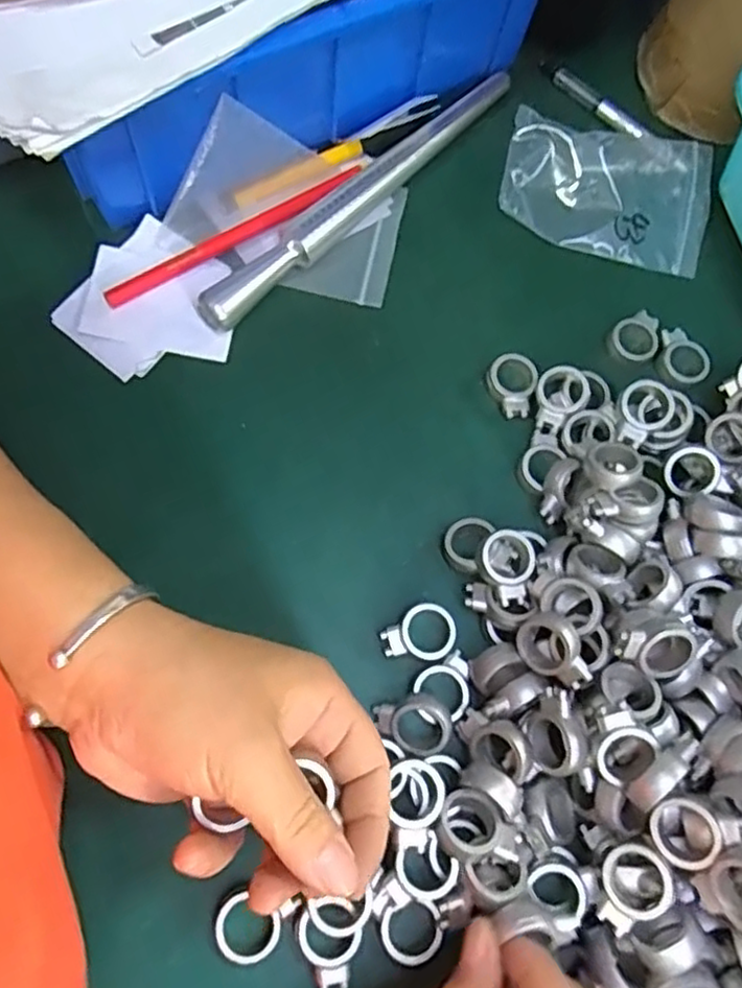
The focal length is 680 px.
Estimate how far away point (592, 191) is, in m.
0.387
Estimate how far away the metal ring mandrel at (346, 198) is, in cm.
37.3
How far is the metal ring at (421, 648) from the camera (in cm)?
31.4
